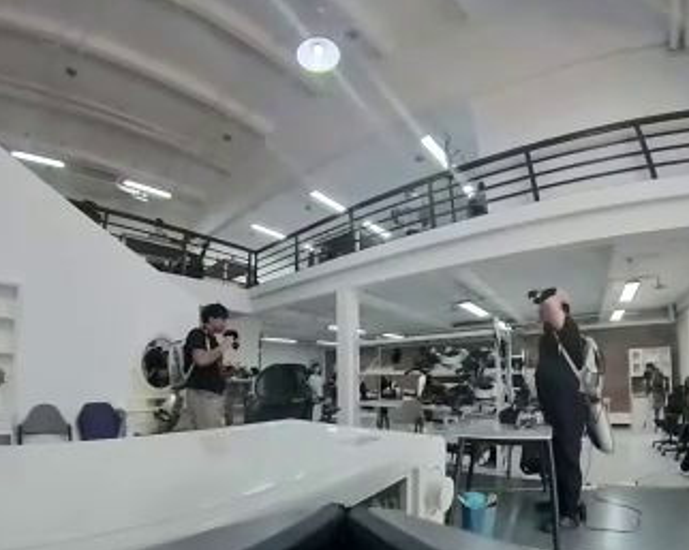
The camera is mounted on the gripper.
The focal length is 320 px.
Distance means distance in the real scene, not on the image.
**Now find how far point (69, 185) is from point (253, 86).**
~3.75 m

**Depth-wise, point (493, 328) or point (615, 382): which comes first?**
point (493, 328)

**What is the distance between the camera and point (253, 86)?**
~4.63 m

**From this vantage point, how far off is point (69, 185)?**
~4.92 m

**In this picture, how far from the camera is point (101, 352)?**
~2.75 m

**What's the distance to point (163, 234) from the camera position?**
~4.78 m

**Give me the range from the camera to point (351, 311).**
~4.35 m

